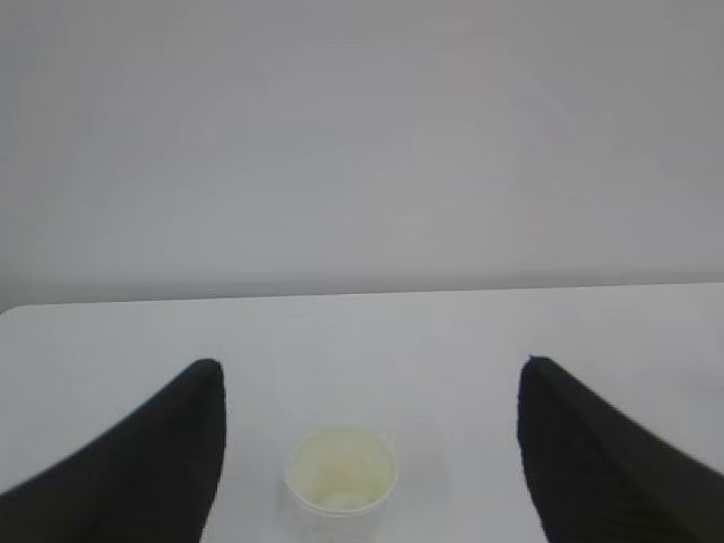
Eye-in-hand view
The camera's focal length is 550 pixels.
How far forward must the end effector still travel before its fingertips come level with the cup? Measure in millimetres. Answer in a sentence.
Answer: In the gripper's forward direction, the gap from the tips to the cup measures 236 mm.
Compared with the jaws, is the cup on the left or the right? Answer in a sentence.
Answer: In this image, the cup sits on the gripper's left.
